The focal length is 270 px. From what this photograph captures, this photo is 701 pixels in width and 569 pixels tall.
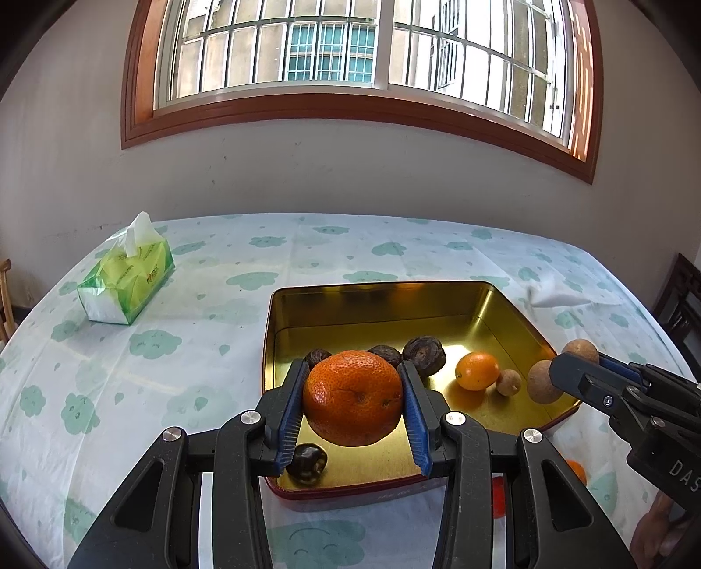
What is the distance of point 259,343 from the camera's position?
245 millimetres

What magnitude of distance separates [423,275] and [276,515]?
1.121ft

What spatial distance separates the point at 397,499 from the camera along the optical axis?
5.37 inches

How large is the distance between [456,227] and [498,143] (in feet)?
0.97

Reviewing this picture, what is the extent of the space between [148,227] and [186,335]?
0.531 ft

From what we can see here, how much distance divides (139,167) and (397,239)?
75.7 cm

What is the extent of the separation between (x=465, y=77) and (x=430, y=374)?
3.159ft

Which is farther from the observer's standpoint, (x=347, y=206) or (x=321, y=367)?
(x=347, y=206)

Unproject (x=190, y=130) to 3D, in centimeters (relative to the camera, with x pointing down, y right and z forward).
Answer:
(-43.2, -42.1, 50.9)

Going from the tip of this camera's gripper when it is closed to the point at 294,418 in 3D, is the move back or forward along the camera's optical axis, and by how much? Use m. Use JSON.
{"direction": "back", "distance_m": 0.044}

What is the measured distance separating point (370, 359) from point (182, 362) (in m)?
0.20

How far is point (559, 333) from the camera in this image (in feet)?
0.93

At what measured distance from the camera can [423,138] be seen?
0.57 metres

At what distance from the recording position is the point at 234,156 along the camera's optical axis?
1.874 ft

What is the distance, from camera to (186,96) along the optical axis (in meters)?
0.55

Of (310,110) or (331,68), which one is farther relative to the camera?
(331,68)

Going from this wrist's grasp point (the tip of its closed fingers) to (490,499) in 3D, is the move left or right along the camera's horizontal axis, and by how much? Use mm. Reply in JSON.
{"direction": "right", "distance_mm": 33}

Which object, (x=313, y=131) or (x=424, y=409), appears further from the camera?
(x=313, y=131)

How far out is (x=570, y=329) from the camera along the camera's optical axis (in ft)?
0.94

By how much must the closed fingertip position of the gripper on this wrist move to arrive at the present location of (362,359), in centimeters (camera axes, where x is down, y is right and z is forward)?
(-1.0, 0.4, -2.7)

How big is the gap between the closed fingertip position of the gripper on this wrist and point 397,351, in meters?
0.11

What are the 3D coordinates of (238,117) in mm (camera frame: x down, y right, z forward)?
(-438, -277, 512)

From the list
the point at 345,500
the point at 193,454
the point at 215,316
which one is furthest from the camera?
the point at 215,316

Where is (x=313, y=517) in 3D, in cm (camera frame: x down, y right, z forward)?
(13.6, -2.4, 12.3)

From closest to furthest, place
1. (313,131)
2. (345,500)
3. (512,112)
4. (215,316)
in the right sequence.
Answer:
1. (345,500)
2. (215,316)
3. (313,131)
4. (512,112)

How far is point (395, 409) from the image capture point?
9.6 centimetres

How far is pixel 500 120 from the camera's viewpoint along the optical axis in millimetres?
594
